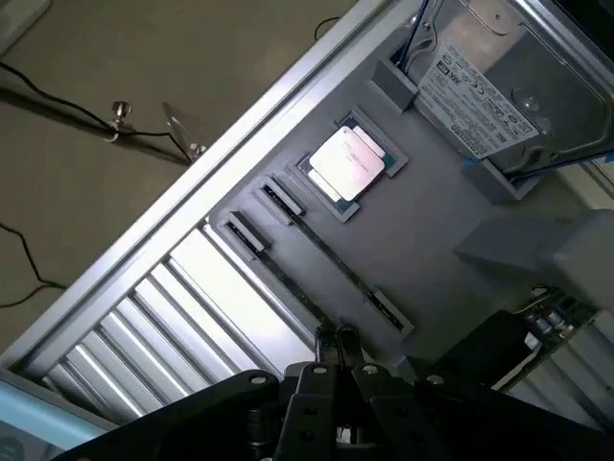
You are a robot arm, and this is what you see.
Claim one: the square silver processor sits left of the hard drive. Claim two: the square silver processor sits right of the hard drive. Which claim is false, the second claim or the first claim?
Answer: the second claim
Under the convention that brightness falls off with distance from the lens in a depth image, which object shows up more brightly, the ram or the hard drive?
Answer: the hard drive
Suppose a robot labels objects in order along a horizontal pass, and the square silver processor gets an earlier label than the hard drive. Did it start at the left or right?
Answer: left
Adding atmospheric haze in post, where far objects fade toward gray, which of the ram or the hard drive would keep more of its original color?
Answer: the hard drive
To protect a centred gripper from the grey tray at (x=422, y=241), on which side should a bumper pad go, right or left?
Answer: right
